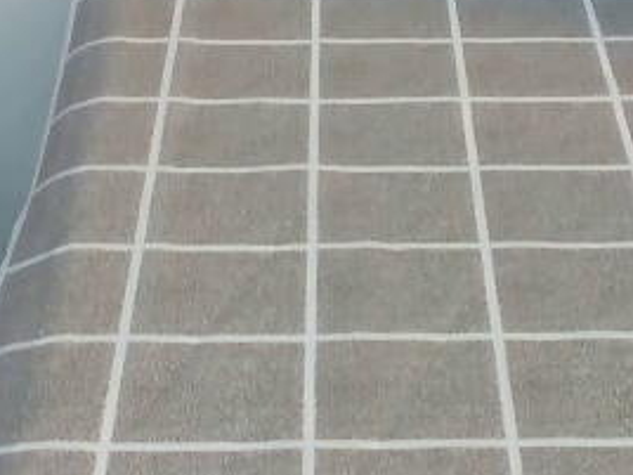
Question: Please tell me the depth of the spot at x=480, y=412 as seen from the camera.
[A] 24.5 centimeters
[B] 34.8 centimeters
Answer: [B]

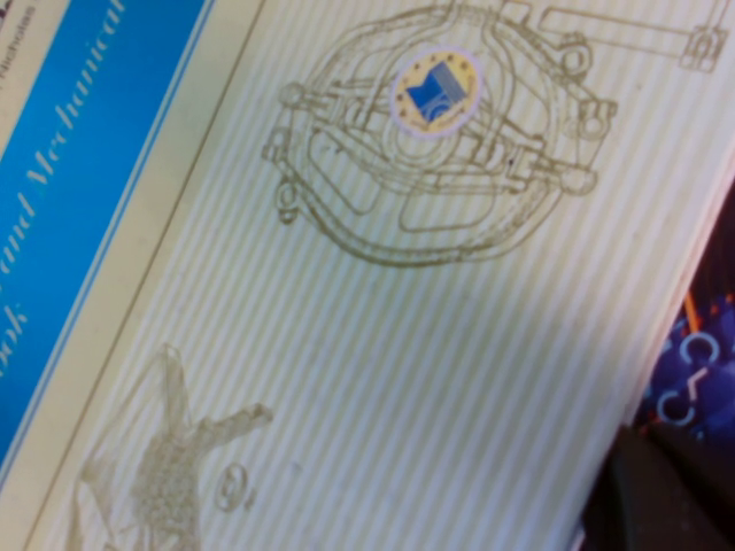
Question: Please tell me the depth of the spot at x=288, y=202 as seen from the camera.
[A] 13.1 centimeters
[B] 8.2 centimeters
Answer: [A]

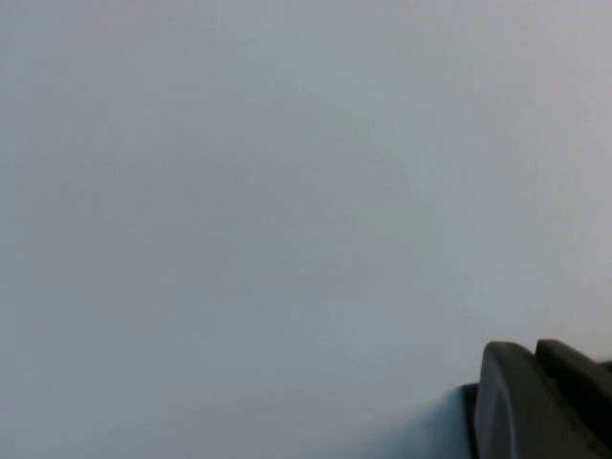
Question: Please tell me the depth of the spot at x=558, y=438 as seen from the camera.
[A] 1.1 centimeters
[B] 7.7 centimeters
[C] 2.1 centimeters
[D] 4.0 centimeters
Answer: [B]

